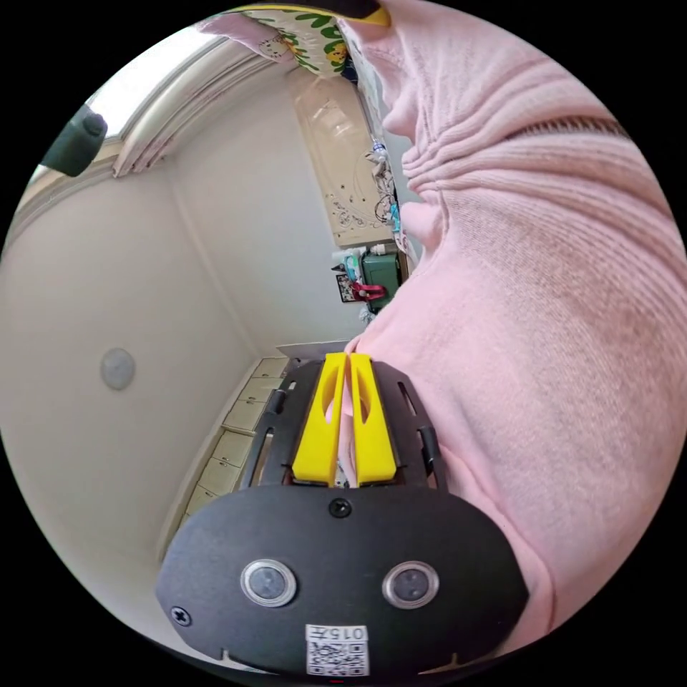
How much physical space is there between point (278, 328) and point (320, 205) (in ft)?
7.99

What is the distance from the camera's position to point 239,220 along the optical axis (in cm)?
255.2

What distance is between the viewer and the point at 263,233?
2.69m

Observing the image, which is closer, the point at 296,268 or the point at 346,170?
the point at 346,170

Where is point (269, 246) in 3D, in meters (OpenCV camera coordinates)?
(-1.212, -1.666, 2.833)

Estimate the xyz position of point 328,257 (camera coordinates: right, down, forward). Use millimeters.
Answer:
(-256, -1413, 2870)

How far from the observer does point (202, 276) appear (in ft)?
9.86

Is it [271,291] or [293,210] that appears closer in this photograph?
[293,210]

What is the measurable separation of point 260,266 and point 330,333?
5.912 ft

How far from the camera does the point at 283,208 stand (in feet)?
7.93

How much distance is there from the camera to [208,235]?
8.928ft

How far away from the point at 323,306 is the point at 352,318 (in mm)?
549

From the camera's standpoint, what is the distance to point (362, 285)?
2.46m

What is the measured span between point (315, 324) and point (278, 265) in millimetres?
1288

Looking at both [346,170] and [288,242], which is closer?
[346,170]

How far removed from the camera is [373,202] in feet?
6.87

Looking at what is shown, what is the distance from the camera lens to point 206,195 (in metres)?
2.21

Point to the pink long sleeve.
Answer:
[543,300]
